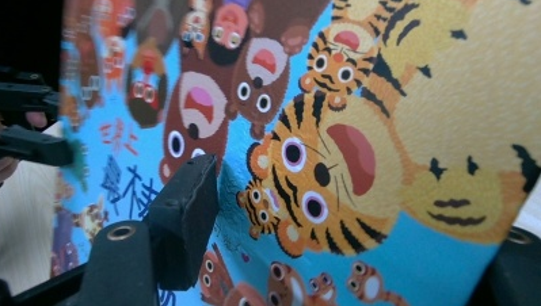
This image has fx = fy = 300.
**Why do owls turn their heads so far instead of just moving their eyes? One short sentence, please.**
Their eyes are fixed in their sockets, so they must turn their heads to look around.

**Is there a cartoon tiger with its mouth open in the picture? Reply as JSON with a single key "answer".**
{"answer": "yes"}

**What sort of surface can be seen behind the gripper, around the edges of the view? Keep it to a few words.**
A pale, light-coloured surface

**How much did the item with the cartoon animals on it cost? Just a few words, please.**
Can't tell from the photo

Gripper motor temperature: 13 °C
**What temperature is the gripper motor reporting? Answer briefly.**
13 °C

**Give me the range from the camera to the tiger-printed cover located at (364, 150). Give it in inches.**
Roughly 2.8 inches.

